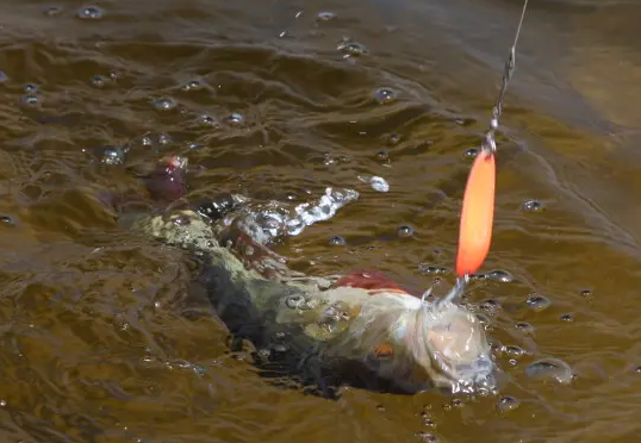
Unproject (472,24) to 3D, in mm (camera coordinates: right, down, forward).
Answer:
(815, -1059, 6426)

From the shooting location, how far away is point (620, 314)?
4400 mm

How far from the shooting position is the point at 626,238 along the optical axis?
4.92 metres

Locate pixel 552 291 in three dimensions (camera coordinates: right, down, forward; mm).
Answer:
(876, 264, 4499)

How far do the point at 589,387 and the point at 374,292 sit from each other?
2.85 ft

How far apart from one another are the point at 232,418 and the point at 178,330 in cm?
45

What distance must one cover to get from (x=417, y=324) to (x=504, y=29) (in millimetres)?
3294

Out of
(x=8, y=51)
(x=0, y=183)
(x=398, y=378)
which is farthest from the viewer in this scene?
(x=8, y=51)

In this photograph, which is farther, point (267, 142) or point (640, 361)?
point (267, 142)

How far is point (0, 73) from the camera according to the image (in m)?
5.47

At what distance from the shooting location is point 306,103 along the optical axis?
555cm

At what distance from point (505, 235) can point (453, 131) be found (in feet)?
2.65

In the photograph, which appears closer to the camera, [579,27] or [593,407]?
[593,407]

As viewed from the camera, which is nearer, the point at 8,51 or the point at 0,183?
the point at 0,183

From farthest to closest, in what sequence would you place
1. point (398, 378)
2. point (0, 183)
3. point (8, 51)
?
point (8, 51)
point (0, 183)
point (398, 378)

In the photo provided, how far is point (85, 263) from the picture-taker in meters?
4.35

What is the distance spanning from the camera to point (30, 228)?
4.56m

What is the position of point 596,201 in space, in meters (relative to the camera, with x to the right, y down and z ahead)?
(1.19, -0.08, 5.14)

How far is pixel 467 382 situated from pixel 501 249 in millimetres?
1051

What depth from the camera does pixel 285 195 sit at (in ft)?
15.9

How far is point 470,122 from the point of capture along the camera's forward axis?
554 centimetres

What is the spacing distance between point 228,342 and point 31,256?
904 mm

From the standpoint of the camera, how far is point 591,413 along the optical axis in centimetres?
391
